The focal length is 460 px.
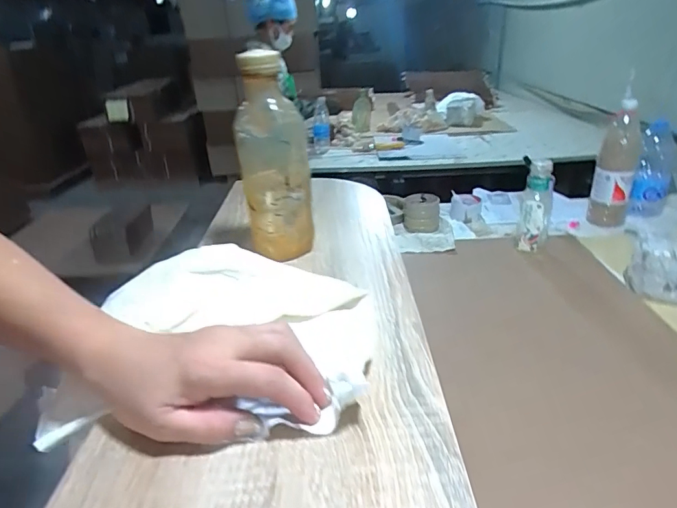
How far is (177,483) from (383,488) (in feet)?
0.39

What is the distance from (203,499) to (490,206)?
126.3cm

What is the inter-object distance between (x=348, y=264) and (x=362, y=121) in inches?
75.56

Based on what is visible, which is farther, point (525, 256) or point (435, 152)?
point (435, 152)

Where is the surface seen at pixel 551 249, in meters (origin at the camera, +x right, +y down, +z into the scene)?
(0.485, -0.010, 1.035)

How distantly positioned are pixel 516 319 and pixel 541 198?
278 millimetres

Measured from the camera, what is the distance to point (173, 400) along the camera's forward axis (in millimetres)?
278

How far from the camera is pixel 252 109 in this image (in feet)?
1.49

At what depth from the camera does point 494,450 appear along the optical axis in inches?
24.77

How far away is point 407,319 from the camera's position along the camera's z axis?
0.40 m

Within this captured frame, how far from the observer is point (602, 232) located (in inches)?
46.95

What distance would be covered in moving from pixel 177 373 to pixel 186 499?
70 millimetres

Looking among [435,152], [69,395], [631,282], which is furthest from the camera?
[435,152]

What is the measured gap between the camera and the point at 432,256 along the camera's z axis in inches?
42.02

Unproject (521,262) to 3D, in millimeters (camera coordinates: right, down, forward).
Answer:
(417, 20, 1038)

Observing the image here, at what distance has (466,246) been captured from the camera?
1.13 m

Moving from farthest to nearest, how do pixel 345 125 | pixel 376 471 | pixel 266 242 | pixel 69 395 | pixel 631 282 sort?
1. pixel 345 125
2. pixel 631 282
3. pixel 266 242
4. pixel 69 395
5. pixel 376 471

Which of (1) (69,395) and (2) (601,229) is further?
(2) (601,229)

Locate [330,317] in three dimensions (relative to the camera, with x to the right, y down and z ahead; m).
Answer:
(-0.007, 0.056, 0.400)

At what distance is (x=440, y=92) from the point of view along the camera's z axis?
2.63m

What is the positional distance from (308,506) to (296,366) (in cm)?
8.2

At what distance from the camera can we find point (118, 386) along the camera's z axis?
0.949ft
